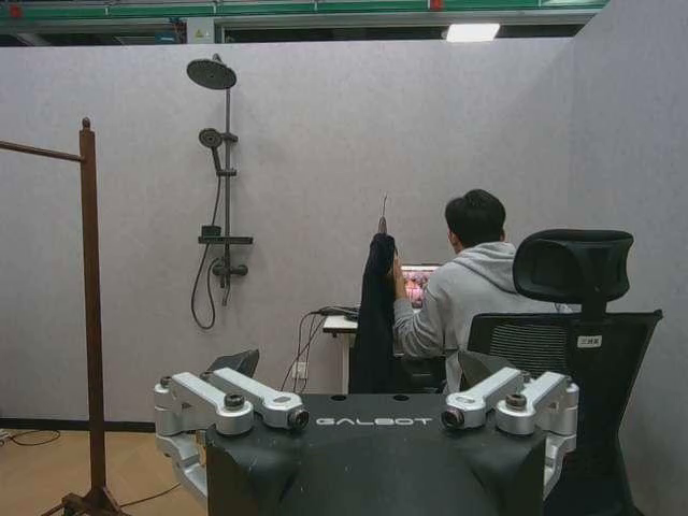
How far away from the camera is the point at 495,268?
1.235 metres

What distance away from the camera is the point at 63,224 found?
2.385m

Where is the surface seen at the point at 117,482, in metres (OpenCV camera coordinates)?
(-1.040, 1.038, 1.957)

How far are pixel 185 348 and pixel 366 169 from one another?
1426mm

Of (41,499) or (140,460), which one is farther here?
(140,460)

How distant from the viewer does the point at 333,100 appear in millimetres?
2269

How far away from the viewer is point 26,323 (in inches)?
95.55

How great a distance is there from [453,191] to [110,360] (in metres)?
2.127

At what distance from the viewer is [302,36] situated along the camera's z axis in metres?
4.375

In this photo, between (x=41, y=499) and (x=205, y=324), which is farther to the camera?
(x=205, y=324)

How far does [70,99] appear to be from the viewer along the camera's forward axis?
7.696ft

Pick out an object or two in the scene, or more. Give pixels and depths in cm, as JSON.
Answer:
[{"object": "counter", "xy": [337, 320], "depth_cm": 194.3}, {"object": "garment", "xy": [376, 312], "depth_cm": 131.3}]

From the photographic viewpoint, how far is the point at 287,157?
7.542ft

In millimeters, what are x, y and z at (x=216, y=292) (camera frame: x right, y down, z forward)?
(-686, 178, 2357)

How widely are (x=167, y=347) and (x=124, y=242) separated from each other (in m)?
0.645

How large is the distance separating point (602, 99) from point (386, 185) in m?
1.078

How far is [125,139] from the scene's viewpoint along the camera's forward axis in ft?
7.680

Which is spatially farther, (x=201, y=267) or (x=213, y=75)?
(x=201, y=267)
